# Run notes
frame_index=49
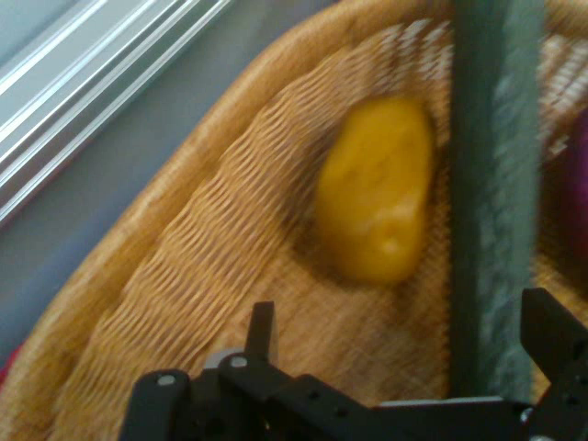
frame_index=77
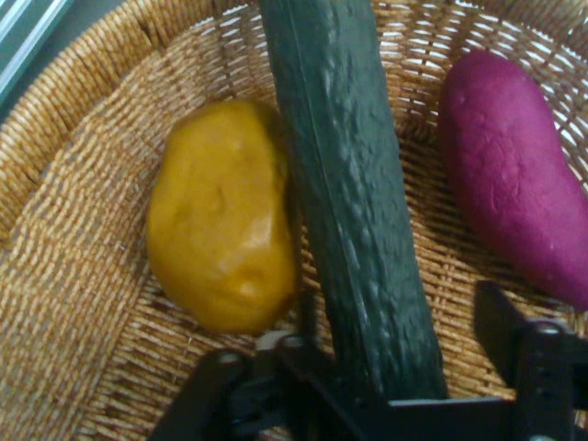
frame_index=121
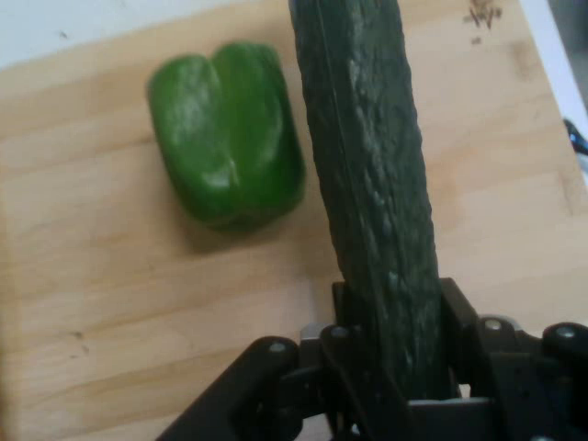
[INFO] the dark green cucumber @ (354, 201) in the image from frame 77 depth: 17.6 centimetres
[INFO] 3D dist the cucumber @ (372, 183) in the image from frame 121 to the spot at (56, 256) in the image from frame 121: 20.8 centimetres
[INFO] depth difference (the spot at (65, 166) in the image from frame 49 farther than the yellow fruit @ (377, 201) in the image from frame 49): 20.6 centimetres
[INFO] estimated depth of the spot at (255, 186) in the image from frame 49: 27.6 centimetres
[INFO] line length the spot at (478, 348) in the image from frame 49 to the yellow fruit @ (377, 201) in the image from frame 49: 7.1 centimetres
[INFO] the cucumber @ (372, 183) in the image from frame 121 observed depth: 15.3 centimetres
